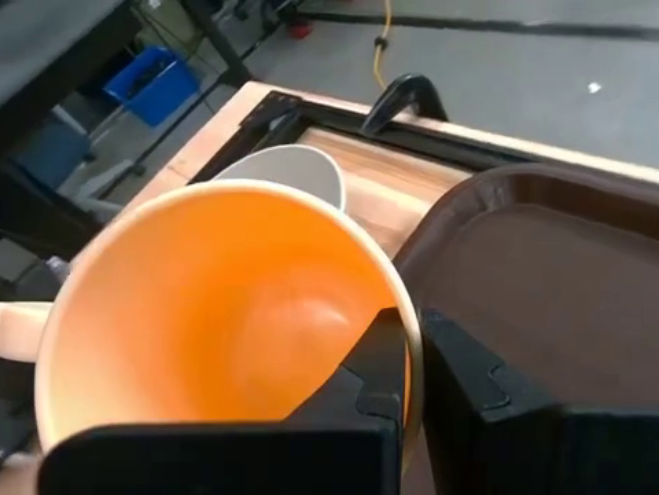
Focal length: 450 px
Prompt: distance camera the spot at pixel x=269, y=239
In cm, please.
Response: 13.0 centimetres

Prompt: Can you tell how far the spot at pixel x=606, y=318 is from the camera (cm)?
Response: 24.5 centimetres

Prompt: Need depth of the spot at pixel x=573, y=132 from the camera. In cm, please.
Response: 131.5 centimetres

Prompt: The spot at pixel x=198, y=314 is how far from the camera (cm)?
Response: 14.0 centimetres

